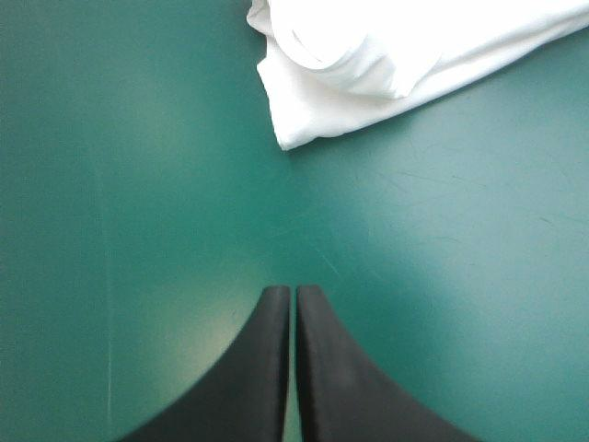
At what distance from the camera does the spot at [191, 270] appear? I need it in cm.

It's roughly 34.9 cm from the lens.

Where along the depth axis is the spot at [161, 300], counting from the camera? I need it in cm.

Somewhere near 35.3 cm.

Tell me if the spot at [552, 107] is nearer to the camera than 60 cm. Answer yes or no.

yes

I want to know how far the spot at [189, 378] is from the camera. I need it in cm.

About 33.9 cm from the camera.

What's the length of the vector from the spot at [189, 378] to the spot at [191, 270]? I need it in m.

Best guess: 0.079 m.

